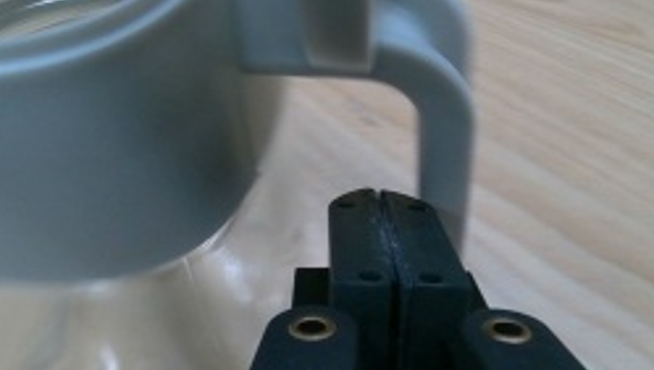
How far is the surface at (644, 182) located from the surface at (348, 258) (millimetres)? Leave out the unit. 139
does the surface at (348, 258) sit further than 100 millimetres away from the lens no
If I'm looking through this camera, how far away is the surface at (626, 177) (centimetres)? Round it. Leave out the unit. 18
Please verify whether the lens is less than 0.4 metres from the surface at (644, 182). yes
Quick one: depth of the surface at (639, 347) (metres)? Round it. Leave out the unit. 0.15
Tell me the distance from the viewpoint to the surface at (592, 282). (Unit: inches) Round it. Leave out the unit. 6
